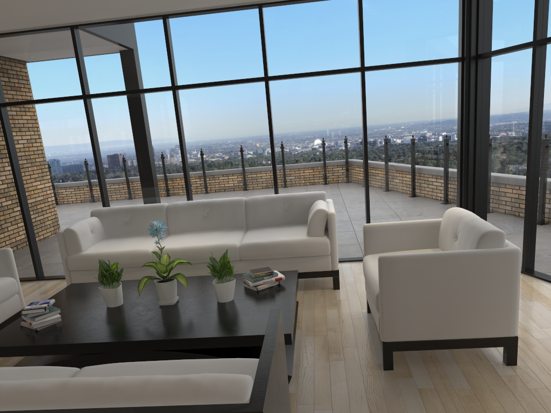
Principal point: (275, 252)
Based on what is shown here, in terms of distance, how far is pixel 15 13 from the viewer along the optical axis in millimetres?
4300

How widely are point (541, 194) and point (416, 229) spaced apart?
141 cm

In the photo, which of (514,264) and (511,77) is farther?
(511,77)

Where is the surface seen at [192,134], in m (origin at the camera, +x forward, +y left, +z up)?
(5.17, 0.90, 1.28)

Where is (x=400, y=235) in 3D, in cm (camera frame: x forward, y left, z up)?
(370, -97, 13)

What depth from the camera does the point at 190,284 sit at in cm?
391

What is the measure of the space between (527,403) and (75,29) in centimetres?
523

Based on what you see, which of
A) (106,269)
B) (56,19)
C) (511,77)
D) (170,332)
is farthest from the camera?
(56,19)

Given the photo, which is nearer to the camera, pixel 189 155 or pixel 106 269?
pixel 106 269

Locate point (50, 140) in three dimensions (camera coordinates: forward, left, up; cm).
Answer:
(531, 251, 125)

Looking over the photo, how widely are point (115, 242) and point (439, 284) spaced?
10.9ft

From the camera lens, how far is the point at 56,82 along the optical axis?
5.13 m

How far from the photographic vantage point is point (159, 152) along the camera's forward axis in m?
5.25

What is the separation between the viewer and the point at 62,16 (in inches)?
180

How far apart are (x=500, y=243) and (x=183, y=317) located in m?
2.06

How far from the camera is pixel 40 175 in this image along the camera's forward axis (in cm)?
542

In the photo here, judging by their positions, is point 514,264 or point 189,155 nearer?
point 514,264

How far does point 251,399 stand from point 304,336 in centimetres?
215

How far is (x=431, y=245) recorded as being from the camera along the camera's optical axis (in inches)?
146

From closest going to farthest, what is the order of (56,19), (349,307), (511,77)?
(349,307) < (511,77) < (56,19)

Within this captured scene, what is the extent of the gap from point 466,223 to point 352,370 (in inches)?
47.5

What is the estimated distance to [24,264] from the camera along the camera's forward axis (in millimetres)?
5731

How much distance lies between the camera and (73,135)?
5.27 meters
